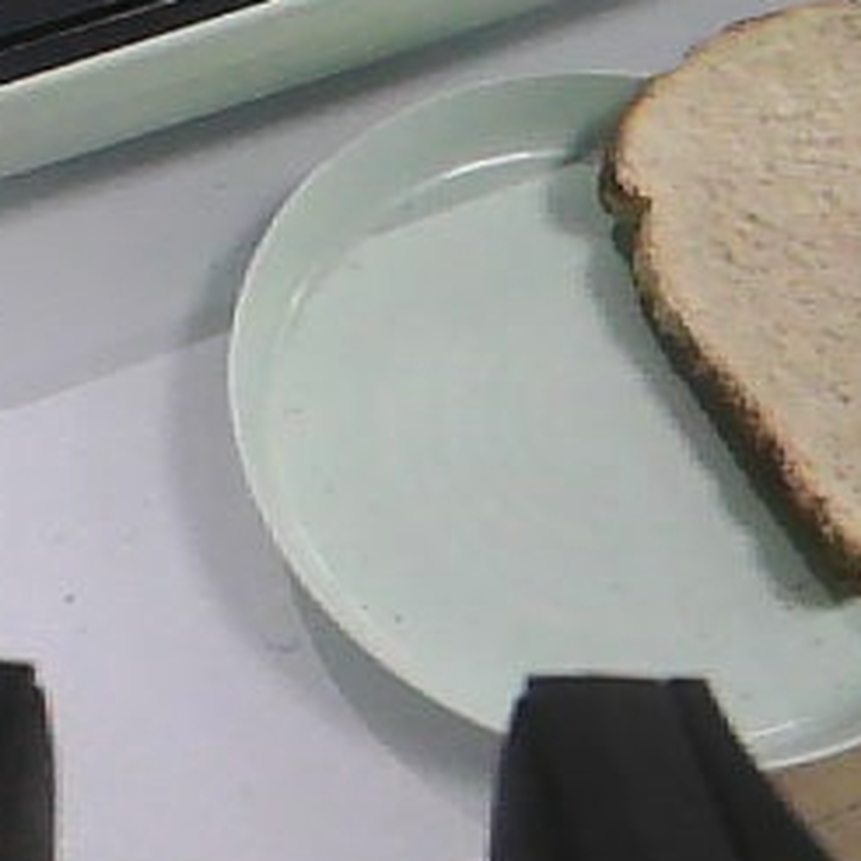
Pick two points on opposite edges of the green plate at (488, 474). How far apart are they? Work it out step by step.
Physical size ≈ 17.6 cm
Opposite edges: (317, 168), (846, 747)
Apparent size = √((846 - 317)² + (747 - 168)²) = 784 px
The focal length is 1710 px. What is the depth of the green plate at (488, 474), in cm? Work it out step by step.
Depth = focal length · physical size / apparent size = 1710 · 17.6 / 784 = 38.4 cm
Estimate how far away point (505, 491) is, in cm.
39.3
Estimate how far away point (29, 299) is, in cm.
42.1
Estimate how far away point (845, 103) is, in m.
0.420
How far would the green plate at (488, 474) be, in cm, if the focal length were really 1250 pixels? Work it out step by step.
Depth = focal length · physical size / apparent size = 1250 · 17.6 / 784 = 28.1 cm
